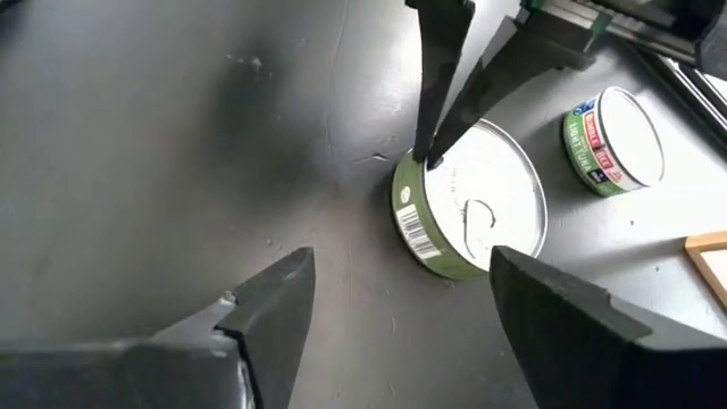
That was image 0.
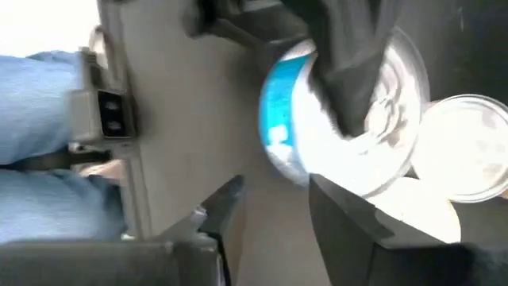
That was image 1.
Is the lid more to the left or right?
Right.
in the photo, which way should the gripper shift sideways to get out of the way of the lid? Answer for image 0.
Left.
